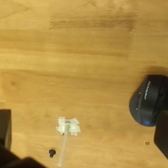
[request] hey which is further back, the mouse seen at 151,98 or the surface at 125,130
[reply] the surface at 125,130
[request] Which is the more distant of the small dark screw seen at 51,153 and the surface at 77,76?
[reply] the small dark screw seen at 51,153
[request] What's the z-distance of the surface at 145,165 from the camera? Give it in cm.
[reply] approximately 58.3 cm
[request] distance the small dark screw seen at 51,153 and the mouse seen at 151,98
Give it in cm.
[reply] approximately 24.8 cm
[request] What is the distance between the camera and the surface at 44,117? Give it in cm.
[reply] approximately 54.5 cm
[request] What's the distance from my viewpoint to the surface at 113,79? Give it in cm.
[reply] approximately 49.2 cm
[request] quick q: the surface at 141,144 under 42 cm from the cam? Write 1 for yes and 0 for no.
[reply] 0
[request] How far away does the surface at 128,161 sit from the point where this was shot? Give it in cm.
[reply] approximately 58.4 cm
